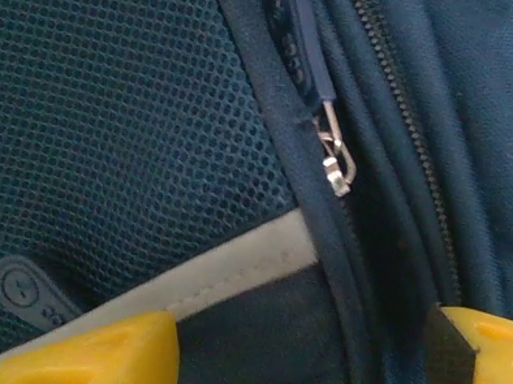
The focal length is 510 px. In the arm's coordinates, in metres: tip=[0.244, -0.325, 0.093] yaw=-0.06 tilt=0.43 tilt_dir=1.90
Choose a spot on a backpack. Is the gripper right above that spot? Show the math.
Backpack: at (70, 68)
Going straight down, the gripper lands at: (304, 332)
Gap right in the picture ≈ -0.045 m
Gap up in the picture ≈ 0.049 m
Picture right, in the arm's axes = (cos(yaw), sin(yaw)) = (cos(-0.06), sin(-0.06)) = (0.998, -0.060)
Picture up, in the arm's axes = (-sin(yaw), cos(yaw)) = (0.060, 0.998)
Move = gap right × picture right + gap up × picture up = -0.045 × (0.998, -0.060) + 0.049 × (0.060, 0.998) = (-0.042, 0.052) m
New position = tip + move = (0.244, -0.325) + (-0.042, 0.052) = (0.202, -0.273) m
Length of the move = √((-0.042)² + 0.052²) = 0.067 m
Lined up (within 0.02 m)? 0.067 ≥ 0.02, so no
